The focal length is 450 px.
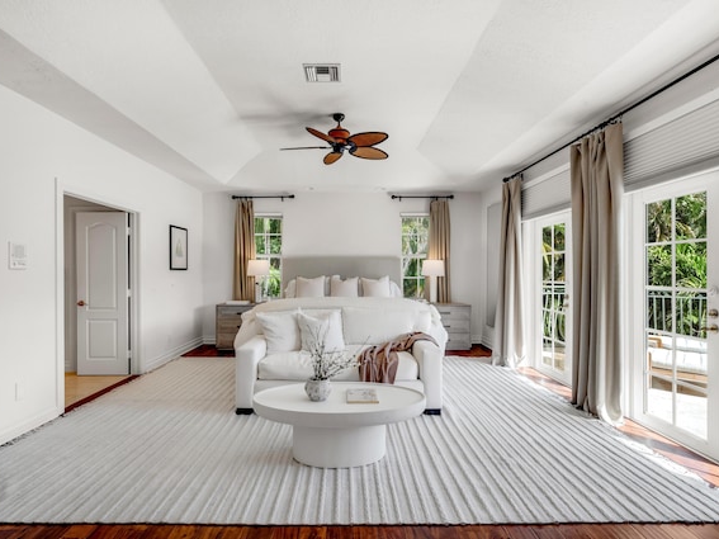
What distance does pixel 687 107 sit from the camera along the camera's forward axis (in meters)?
2.92

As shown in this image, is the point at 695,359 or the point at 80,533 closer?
the point at 80,533

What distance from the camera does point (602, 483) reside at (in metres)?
2.55

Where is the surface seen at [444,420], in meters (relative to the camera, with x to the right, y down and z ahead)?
(0.67, 1.20, 3.61)

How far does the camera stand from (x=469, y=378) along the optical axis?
5020 mm

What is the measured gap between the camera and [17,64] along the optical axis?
2.76 meters

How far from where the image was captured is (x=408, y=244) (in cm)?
744

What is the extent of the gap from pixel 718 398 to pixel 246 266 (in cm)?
601

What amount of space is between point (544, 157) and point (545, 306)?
5.51 feet

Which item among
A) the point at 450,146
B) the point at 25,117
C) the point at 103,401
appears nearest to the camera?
the point at 25,117

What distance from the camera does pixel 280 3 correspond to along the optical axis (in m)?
2.69

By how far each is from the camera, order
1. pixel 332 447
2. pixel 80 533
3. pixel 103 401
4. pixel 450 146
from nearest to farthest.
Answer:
pixel 80 533 < pixel 332 447 < pixel 103 401 < pixel 450 146

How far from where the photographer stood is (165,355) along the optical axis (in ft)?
19.1

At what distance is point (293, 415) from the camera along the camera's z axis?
257 centimetres

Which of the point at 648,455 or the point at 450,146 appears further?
the point at 450,146

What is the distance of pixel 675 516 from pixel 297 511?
1.83m

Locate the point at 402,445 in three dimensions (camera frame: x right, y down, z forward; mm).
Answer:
(289, 1189, 3061)

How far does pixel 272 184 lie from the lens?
682 cm

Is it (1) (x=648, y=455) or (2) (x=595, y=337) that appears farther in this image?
(2) (x=595, y=337)

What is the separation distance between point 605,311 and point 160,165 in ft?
16.3

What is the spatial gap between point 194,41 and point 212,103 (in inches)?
40.8

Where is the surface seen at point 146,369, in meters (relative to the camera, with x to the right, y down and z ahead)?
(-2.50, 1.17, 5.24)

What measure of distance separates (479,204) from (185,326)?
16.3 feet
